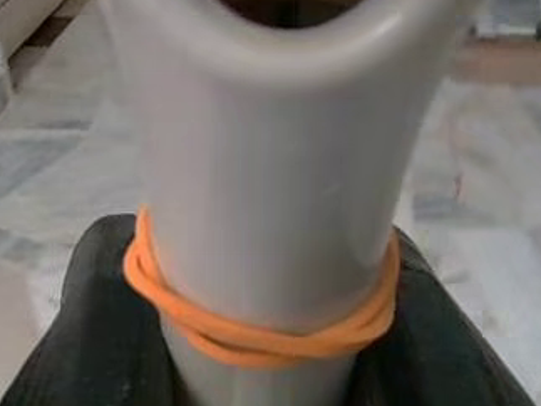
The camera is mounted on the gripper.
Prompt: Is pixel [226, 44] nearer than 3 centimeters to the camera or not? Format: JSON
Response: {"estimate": false}

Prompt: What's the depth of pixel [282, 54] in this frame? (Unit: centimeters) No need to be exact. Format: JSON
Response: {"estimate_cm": 7}

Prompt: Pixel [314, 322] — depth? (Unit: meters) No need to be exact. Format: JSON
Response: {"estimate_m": 0.06}

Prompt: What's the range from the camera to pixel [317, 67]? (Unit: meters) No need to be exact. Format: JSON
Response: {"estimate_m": 0.07}

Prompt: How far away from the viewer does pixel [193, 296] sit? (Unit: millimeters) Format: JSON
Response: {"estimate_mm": 61}

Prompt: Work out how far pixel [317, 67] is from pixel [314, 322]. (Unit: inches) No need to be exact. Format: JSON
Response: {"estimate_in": 1}

